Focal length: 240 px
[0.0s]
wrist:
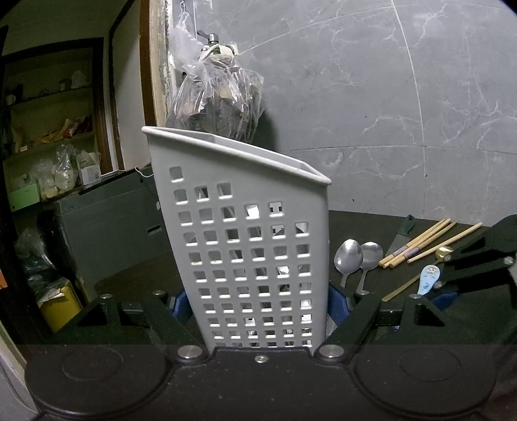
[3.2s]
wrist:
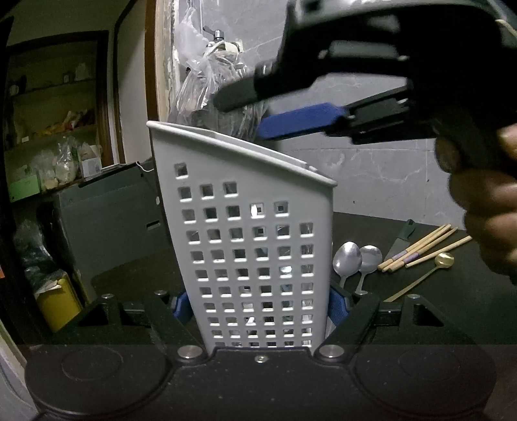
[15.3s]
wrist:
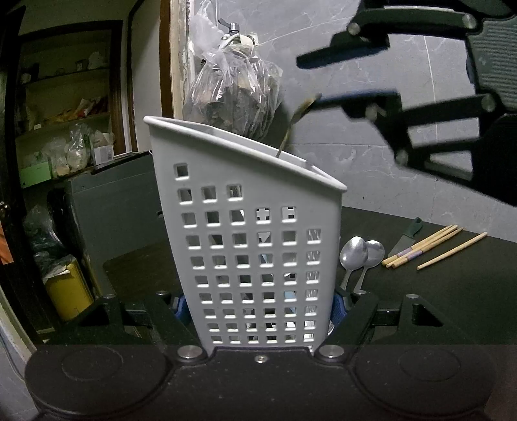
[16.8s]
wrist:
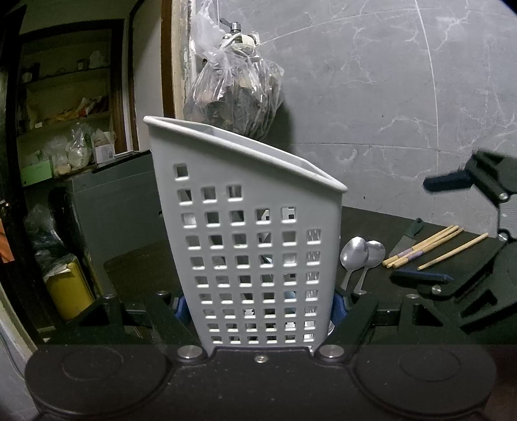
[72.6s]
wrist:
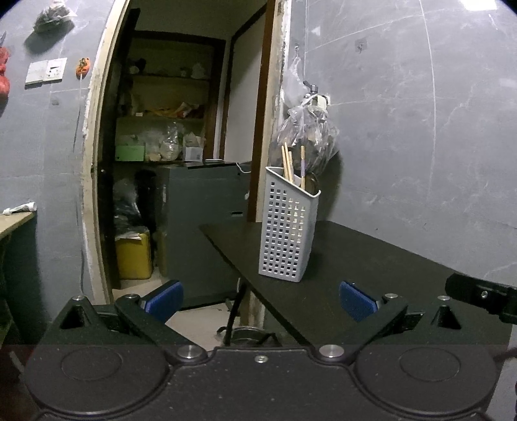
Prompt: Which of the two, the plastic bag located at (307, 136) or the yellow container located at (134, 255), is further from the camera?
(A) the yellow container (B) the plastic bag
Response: A

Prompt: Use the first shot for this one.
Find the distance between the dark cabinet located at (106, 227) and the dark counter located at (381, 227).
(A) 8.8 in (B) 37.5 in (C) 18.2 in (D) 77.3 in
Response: B

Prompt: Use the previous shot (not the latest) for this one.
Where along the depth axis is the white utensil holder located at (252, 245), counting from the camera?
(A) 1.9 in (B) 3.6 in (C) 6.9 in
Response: B

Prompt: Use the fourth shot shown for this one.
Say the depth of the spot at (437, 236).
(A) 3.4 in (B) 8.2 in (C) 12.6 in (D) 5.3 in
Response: C

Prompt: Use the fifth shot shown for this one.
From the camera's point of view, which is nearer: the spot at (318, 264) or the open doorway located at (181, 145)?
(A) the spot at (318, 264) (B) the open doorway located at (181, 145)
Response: A

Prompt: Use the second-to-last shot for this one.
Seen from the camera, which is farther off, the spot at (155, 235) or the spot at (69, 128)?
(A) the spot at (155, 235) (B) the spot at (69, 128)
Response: B

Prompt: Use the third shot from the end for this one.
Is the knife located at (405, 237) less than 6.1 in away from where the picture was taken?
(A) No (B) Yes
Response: A

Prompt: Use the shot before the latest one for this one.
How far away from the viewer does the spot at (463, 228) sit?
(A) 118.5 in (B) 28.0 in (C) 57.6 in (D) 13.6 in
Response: D

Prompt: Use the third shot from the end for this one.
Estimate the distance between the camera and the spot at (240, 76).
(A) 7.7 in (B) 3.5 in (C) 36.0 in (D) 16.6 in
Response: D

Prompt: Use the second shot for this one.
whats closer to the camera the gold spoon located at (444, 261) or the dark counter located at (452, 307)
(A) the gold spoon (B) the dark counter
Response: B

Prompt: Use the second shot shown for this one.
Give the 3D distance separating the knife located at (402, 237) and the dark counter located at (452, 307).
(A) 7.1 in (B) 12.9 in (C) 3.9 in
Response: A

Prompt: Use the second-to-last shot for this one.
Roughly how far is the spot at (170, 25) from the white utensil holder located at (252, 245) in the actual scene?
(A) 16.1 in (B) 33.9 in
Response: B

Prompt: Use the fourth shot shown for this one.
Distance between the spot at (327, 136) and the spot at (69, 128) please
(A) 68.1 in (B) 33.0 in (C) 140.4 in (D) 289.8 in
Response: A

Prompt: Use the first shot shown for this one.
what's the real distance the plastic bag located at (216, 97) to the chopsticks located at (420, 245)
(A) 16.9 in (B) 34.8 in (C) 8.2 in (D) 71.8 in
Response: A

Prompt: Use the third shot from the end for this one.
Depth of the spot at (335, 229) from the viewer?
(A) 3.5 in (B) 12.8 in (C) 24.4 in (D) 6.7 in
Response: A

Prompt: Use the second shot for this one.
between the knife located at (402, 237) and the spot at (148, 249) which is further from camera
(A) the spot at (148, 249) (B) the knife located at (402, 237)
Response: A

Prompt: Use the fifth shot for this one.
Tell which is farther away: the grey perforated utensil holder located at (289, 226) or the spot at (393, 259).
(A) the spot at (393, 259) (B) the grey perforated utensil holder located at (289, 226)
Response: A

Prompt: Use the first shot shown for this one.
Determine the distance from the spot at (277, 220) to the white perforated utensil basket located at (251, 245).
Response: 0.6 in.

